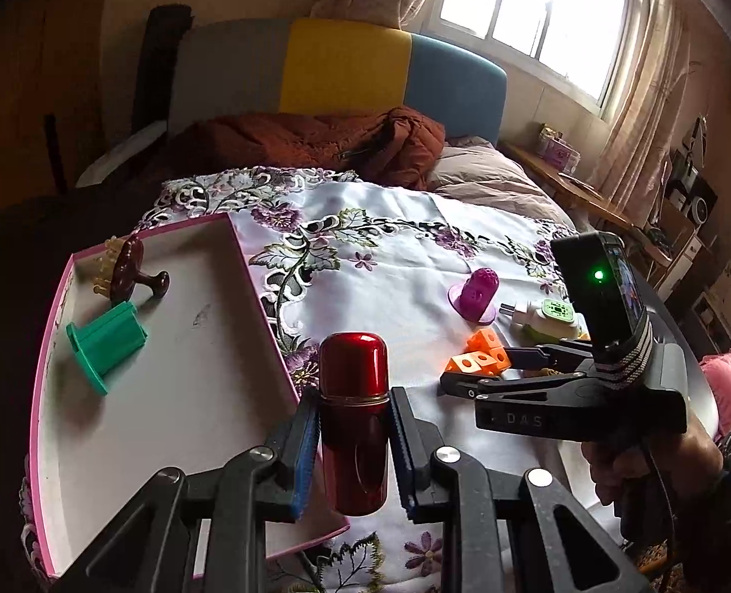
Checking: how far is the small red bottle at (354, 359) from my camera right now? I need it in mm. 102
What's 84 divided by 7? 12
Answer this for the image: pixel (414, 270) closer to the camera than pixel (430, 413)? Return a boolean. False
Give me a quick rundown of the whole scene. A black gripper holds a shiny red cylindrical container in front of a bed covered with a floral cloth. A pink-edged tray on the left has a brown-handled brush and a green plastic piece in it, while a purple item, orange blocks and a plug adapter sit on the cloth. A hand on the right holds a second black gripper, and there's a bright window behind.
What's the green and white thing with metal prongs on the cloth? A plug adapter or charger
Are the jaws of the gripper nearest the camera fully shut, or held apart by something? Held apart, gripping an object
Please determine whether the pink-edged tray at (184, 390) is closer to the camera than the brown jacket at (320, 138). Return a boolean. True
